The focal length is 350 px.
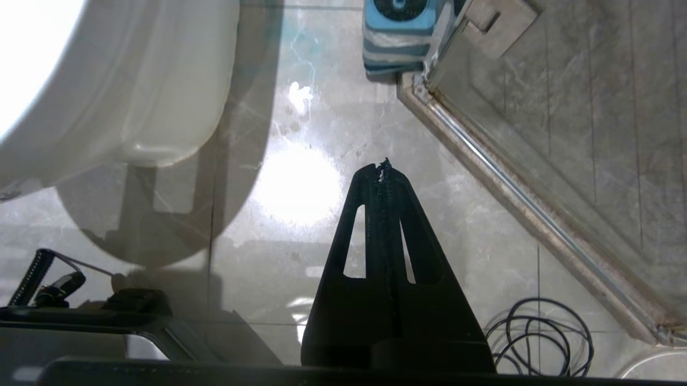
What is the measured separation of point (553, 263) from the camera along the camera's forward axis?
597 mm

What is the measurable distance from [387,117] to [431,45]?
159mm

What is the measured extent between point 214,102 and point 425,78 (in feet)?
1.206

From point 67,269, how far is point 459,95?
2.443 ft

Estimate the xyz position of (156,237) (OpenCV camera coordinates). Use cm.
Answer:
(-33.7, 8.0, 61.9)

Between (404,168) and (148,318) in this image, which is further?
(404,168)

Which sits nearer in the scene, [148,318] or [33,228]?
[148,318]

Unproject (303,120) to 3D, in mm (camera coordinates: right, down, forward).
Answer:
(-76, -135, 640)

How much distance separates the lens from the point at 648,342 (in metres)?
0.553

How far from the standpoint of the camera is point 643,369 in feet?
1.863

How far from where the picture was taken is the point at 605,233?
0.563 meters

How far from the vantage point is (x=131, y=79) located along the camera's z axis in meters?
0.342

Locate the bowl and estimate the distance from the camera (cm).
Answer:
[134,96], 36.8 cm

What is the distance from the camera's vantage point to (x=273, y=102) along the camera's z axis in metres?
0.645

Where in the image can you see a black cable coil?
(542,335)

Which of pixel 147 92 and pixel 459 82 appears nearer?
pixel 147 92

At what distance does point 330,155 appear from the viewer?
24.81 inches

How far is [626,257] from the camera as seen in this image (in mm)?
553

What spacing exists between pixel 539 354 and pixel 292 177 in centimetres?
52.3
